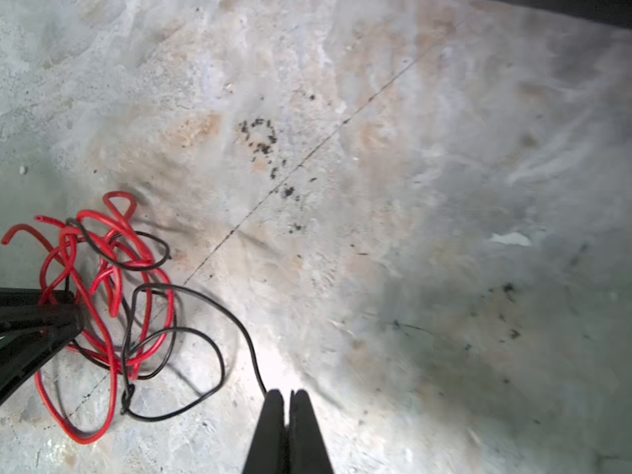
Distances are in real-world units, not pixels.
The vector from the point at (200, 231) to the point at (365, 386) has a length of 0.097 m.
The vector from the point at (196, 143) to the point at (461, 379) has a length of 0.148 m.
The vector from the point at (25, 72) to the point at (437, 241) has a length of 0.268 m.
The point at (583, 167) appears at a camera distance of 0.121 m.
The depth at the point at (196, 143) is 0.164 m.
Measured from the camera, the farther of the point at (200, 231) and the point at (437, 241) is the point at (200, 231).
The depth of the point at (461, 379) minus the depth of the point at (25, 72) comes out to -0.071 m.
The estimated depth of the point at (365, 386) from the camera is 0.140 m.
